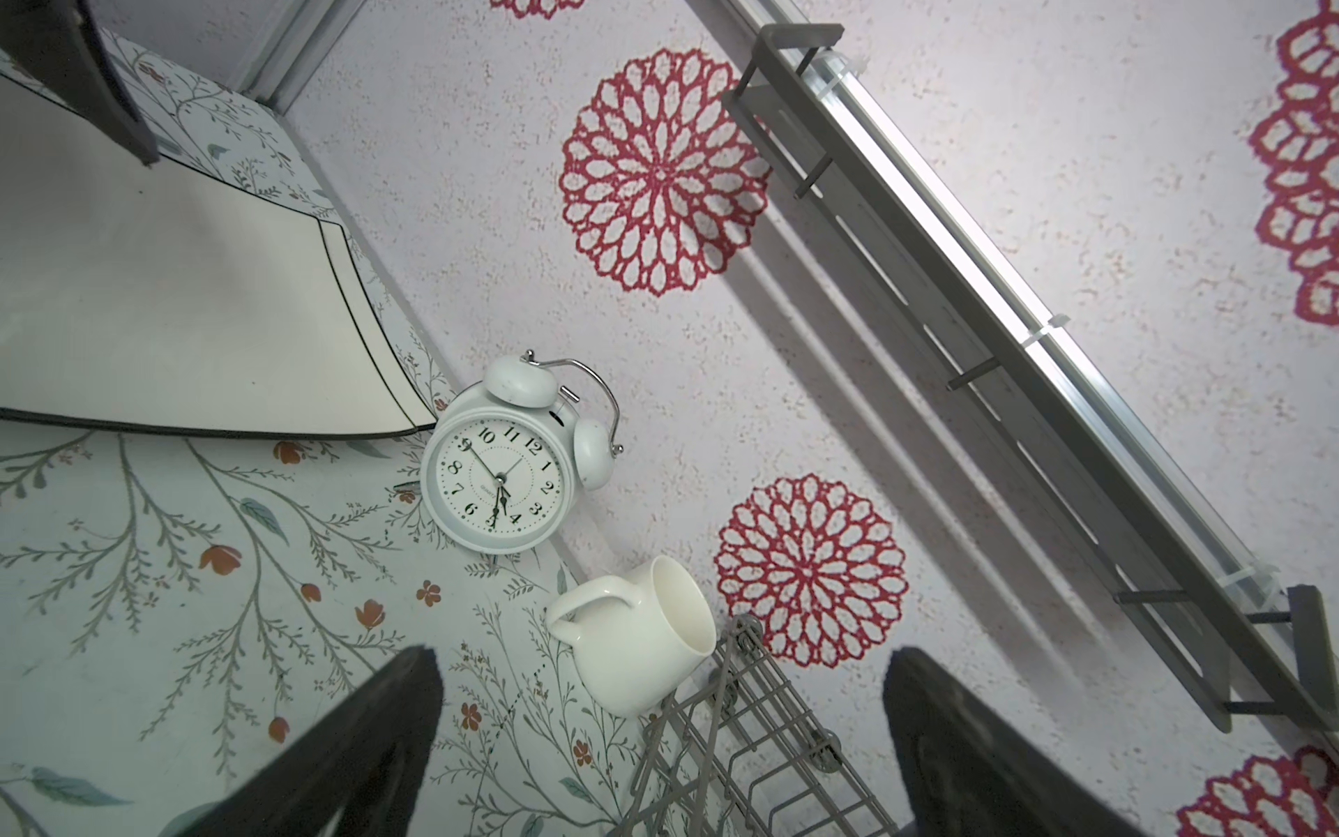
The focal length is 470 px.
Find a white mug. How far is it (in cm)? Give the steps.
Position in the image: (639, 635)
Edges: (577, 670), (700, 591)
Span in pixels = √((700 - 577)² + (670 - 591)²) = 146 px
Physical span ≈ 11.5 cm
Depth = focal length × physical span / span in pixels = 470 × 11.5 / 146 = 37.0 cm
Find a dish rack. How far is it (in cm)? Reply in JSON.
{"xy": [741, 768], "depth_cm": 44.3}
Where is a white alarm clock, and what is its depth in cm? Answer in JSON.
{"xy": [509, 455], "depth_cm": 32.3}
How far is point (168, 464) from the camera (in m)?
0.232
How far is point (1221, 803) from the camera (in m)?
0.361
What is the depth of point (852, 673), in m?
0.433
